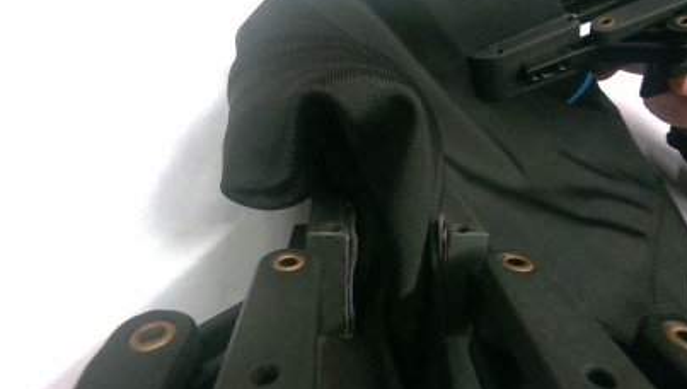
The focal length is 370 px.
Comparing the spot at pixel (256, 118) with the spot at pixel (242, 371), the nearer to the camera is the spot at pixel (242, 371).
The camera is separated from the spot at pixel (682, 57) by 0.125 m.
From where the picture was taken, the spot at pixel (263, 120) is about 0.088 m away.
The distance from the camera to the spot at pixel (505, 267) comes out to 0.071 m.
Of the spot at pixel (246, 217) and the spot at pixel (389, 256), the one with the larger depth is the spot at pixel (246, 217).
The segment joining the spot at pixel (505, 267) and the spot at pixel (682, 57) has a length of 0.119 m.
